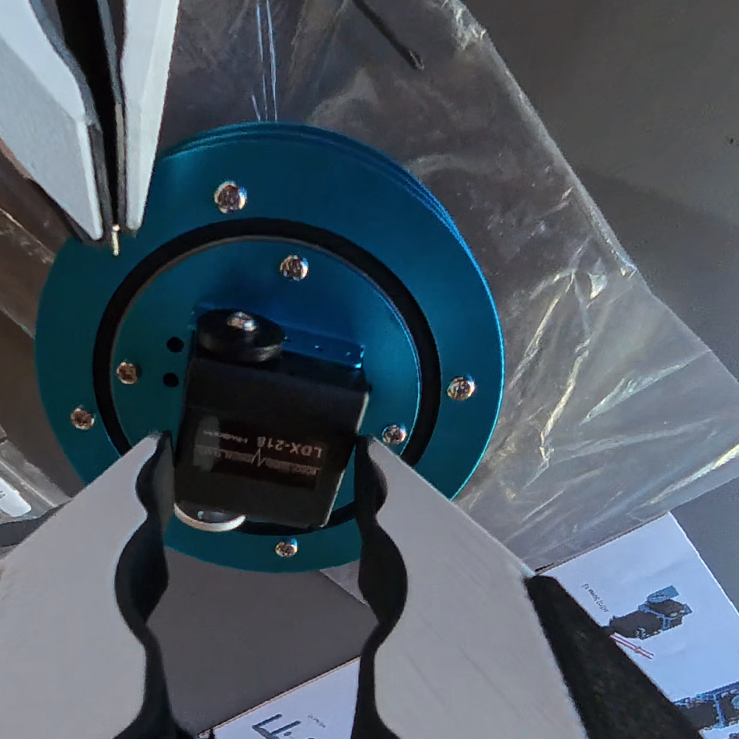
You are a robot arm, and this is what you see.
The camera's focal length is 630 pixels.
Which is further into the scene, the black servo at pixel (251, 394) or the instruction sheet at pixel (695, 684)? The farther one is the instruction sheet.
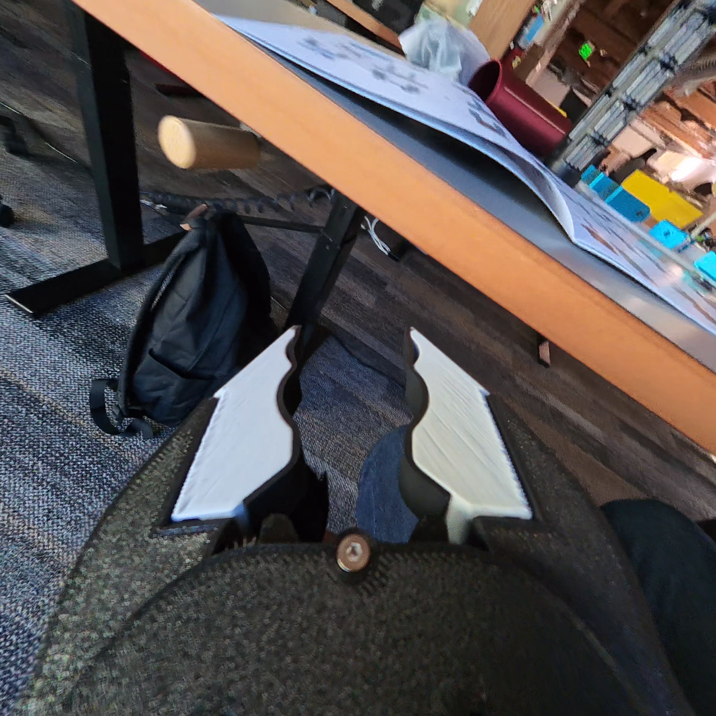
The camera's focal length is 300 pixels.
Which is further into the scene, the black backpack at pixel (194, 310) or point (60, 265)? The farther one is point (60, 265).
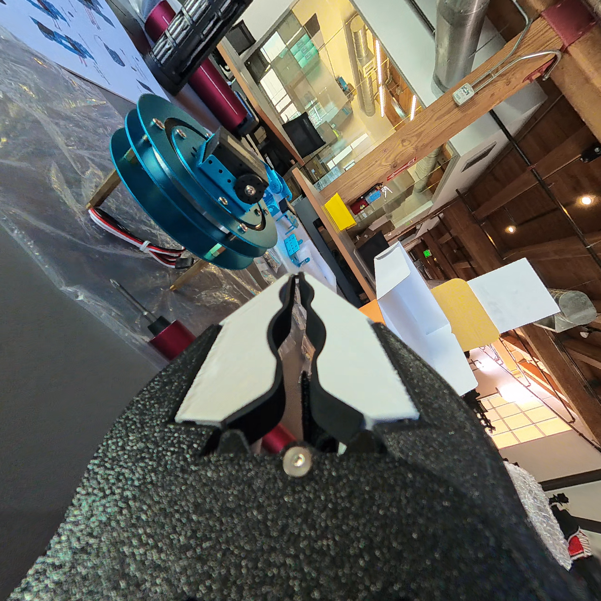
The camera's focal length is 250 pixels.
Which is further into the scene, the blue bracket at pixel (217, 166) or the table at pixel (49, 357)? The farther one is the blue bracket.
